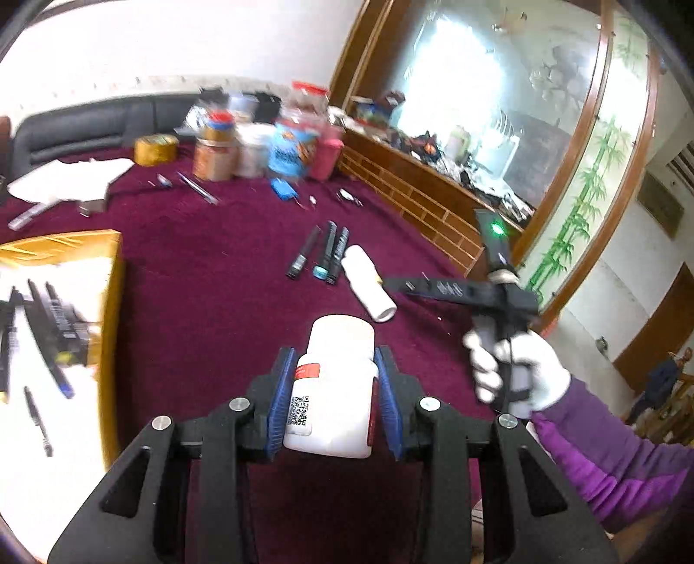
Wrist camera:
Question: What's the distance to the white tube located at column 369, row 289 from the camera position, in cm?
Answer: 32 centimetres

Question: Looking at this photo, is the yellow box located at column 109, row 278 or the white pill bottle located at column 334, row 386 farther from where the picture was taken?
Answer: The yellow box

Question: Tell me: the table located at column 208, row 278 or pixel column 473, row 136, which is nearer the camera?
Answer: The table located at column 208, row 278

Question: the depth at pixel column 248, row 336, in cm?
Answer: 24 centimetres

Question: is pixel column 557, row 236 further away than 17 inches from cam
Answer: Yes

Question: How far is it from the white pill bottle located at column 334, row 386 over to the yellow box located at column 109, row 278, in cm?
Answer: 22 centimetres

